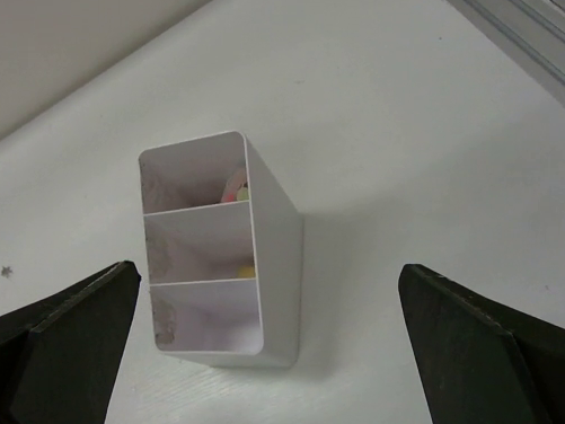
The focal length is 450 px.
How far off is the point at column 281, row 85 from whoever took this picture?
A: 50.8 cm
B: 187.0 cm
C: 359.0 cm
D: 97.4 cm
A: 50.8 cm
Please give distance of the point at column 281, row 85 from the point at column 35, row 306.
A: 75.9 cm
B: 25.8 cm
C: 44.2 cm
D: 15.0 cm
C: 44.2 cm
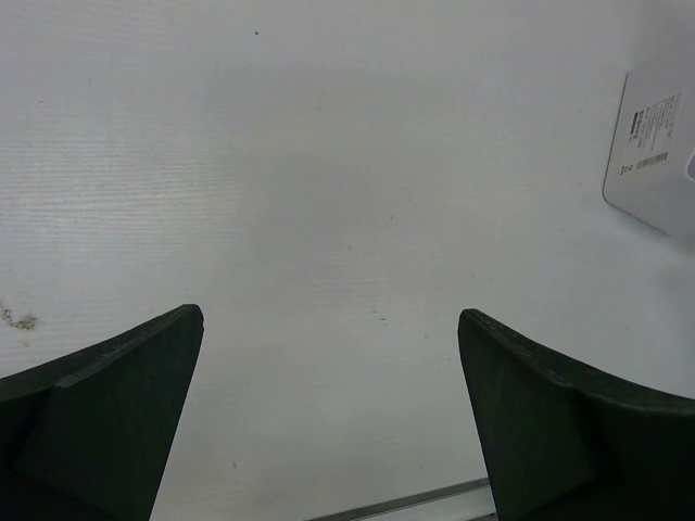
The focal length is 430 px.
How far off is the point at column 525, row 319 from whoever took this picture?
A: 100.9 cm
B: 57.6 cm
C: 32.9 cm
C: 32.9 cm
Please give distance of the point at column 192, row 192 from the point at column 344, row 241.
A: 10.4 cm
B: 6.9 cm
A: 10.4 cm
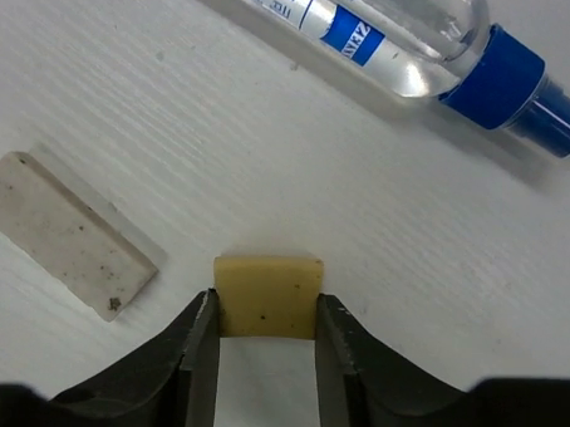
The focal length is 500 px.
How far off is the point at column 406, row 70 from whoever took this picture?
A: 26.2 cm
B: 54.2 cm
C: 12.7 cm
C: 12.7 cm
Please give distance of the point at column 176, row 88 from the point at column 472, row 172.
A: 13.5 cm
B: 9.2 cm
B: 9.2 cm
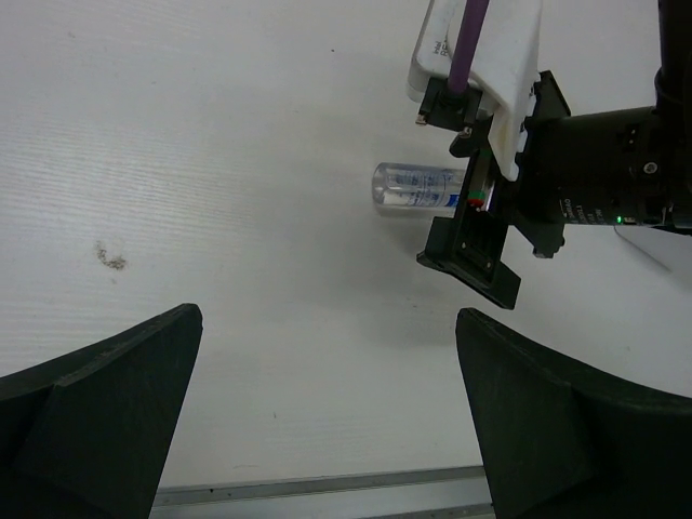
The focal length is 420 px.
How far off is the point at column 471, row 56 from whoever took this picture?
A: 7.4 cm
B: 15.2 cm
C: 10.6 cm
B: 15.2 cm
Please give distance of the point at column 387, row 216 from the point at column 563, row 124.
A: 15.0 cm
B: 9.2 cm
A: 15.0 cm
